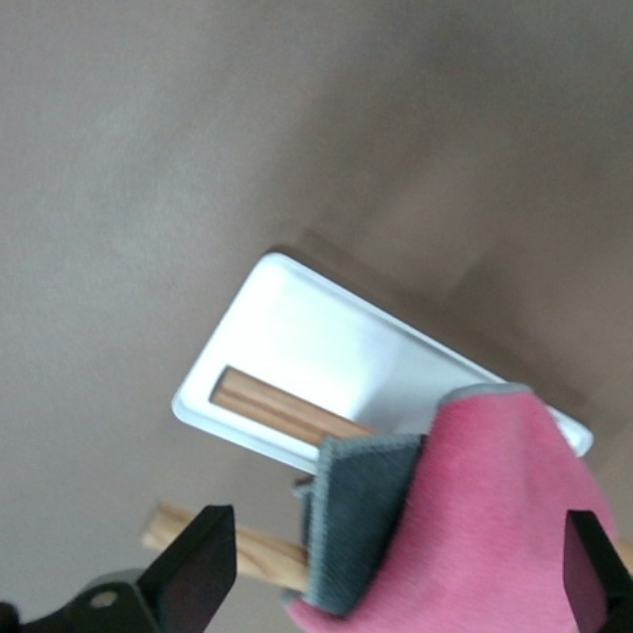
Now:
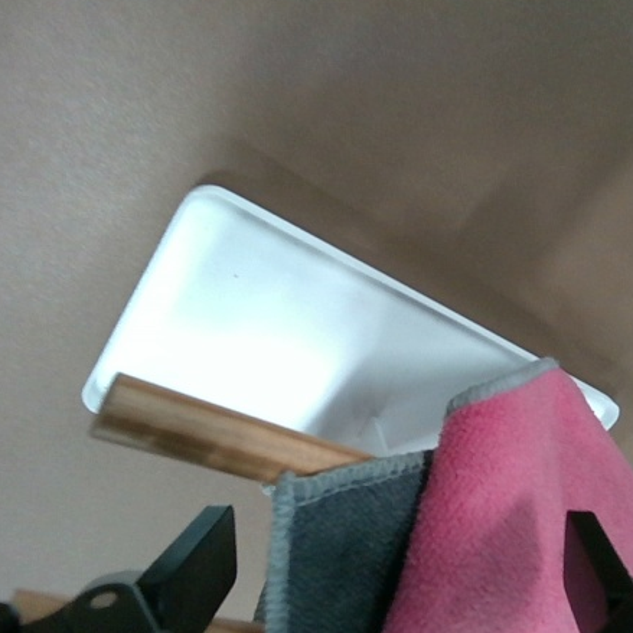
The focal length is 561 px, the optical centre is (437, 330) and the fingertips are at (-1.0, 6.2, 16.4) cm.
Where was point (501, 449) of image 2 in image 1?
[473, 432]
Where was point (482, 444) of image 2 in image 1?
[460, 427]
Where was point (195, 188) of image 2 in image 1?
[265, 255]
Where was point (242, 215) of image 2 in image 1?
[297, 275]
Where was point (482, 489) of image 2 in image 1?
[459, 457]
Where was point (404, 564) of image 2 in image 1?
[404, 507]
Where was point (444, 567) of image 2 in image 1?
[432, 508]
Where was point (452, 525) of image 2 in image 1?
[437, 479]
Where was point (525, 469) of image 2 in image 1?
[492, 449]
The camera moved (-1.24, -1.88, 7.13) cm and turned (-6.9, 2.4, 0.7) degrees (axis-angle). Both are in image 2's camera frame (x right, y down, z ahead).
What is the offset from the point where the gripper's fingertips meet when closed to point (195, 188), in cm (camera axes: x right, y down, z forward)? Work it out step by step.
Match in image 1: (265, 255)
Lens distortion: small
With the camera's turn undone = (265, 255) rotated by (6.9, -2.4, -0.7) degrees = (233, 186)
Parallax in x = 233 - 195 = 38 px
Pixels from centre = 233 - 437 = -204 px
Depth = (focal length · move right - pixels from centre · move ahead) / parallax = (561 · (-1.24) - (-204) · 7.13) / 38 = (-695.64 - (-1454.52)) / 38 = 758.88 / 38 = 20.0 cm
Right of the camera = (x - centre x) · depth / focal length = (195 - 437) · 20.0 / 561 = -8.6 cm
Down from the camera = (y - centre y) · depth / focal length = (188 - 330) · 20.0 / 561 = -5.1 cm
Offset = (right, down, depth) - fingertips = (-8.6, -5.1, 20.0) - (-1.0, 6.2, 16.4) = (-7.6, -11.3, 3.6) cm
Would closing now pinch that exact spot? no
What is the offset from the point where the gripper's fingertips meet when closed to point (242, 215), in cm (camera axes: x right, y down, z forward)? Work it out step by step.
Match in image 1: (297, 275)
Lens distortion: small
With the camera's turn undone = (297, 275) rotated by (6.9, -2.4, -0.7) degrees = (268, 207)
Parallax in x = 268 - 242 = 26 px
Pixels from centre = 268 - 437 = -169 px
Depth = (focal length · move right - pixels from centre · move ahead) / parallax = (561 · (-1.24) - (-169) · 7.13) / 26 = (-695.64 - (-1204.97)) / 26 = 509.33 / 26 = 19.6 cm
Right of the camera = (x - centre x) · depth / focal length = (242 - 437) · 19.6 / 561 = -6.8 cm
Down from the camera = (y - centre y) · depth / focal length = (215 - 330) · 19.6 / 561 = -4.0 cm
Offset = (right, down, depth) - fingertips = (-6.8, -4.0, 19.6) - (-1.0, 6.2, 16.4) = (-5.8, -10.2, 3.2) cm
Would closing now pinch that exact spot? no
